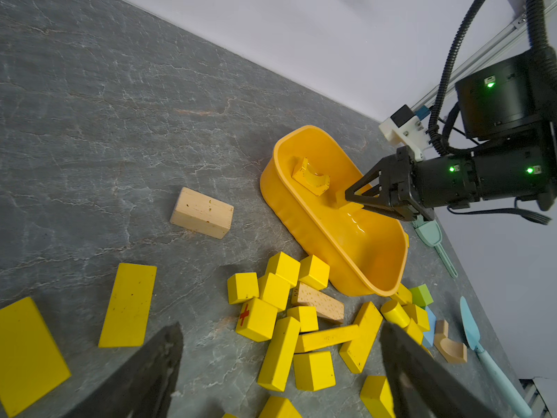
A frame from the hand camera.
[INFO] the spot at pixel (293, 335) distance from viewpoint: 0.243 m
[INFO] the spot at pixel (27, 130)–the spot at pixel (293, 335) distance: 0.319 m
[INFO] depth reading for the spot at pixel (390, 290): 0.303 m
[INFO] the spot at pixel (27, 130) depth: 0.218 m
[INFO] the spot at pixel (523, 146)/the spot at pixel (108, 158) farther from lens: the spot at pixel (108, 158)
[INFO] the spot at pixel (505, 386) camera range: 0.436 m
